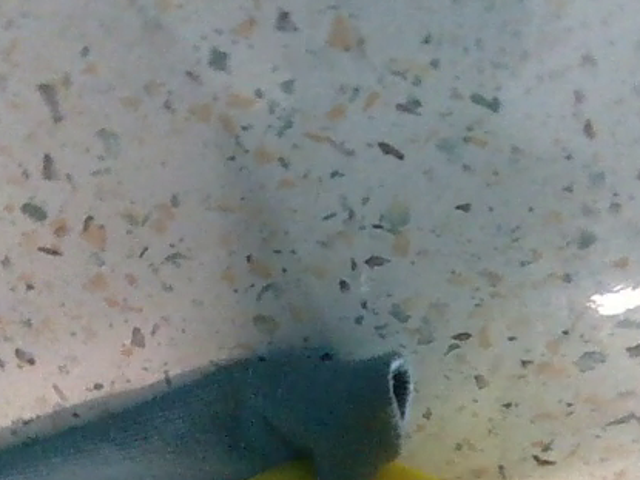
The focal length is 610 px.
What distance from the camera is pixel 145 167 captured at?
0.076 metres

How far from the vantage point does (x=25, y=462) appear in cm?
9.6

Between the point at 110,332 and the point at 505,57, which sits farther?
the point at 110,332

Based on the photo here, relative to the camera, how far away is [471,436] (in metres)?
0.087

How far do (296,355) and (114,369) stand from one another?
0.091 ft

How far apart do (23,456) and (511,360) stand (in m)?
0.077

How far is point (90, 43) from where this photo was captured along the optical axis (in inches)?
2.79

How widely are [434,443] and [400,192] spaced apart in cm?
4.0

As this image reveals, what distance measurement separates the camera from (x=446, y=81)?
0.223 ft

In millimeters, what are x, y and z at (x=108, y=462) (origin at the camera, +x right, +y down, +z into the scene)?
(-33, 35, 93)

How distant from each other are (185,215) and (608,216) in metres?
0.052

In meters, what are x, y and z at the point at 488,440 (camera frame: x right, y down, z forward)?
(0.025, 0.029, 0.087)

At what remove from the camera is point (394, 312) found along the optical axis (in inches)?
3.16

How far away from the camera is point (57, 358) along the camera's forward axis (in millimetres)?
90

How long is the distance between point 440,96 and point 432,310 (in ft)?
0.091

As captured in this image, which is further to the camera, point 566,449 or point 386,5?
point 566,449

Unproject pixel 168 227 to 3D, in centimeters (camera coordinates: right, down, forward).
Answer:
(-2.0, -0.2, 7.9)

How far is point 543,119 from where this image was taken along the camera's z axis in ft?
0.224

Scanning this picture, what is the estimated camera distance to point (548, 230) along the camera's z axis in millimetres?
73

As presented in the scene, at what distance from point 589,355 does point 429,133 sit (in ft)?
0.123
